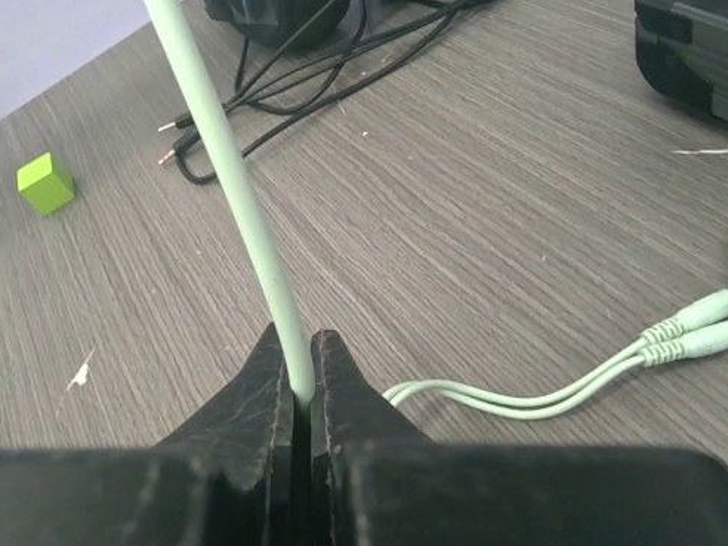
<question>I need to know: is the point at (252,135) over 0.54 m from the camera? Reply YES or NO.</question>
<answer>NO.</answer>
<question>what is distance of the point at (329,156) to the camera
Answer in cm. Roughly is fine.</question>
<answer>34 cm.</answer>
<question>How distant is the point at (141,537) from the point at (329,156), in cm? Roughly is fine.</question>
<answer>32 cm.</answer>
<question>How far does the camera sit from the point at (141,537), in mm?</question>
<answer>31 mm.</answer>
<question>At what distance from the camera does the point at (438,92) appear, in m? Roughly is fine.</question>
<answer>0.34 m.</answer>
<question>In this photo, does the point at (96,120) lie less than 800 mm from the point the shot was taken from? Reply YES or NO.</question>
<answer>YES.</answer>
